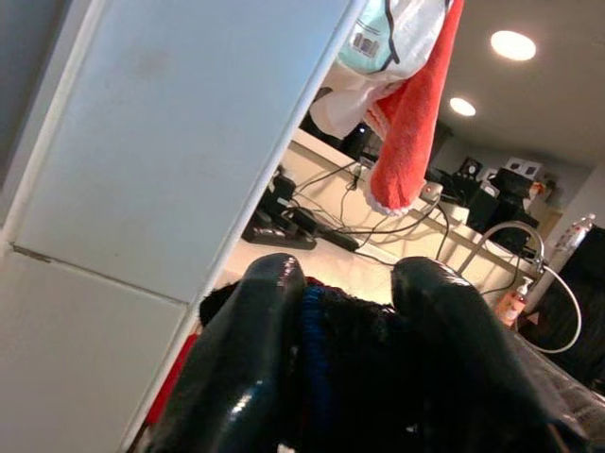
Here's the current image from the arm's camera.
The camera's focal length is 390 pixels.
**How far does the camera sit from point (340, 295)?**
89 millimetres.

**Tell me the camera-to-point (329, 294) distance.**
87 millimetres.

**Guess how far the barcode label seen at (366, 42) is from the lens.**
309 millimetres.

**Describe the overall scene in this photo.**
The view is tilted and shows an indoor room with round lights in the ceiling and a pale counter or ledge with cables and dark equipment on it. Two glossy black gripper fingers reach in from the bottom, with something dark and fuzzy between them. A large pale panel fills the left side, and a red fuzzy item hangs near the top.

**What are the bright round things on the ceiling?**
Ceiling lights

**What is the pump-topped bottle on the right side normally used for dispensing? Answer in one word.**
Soap

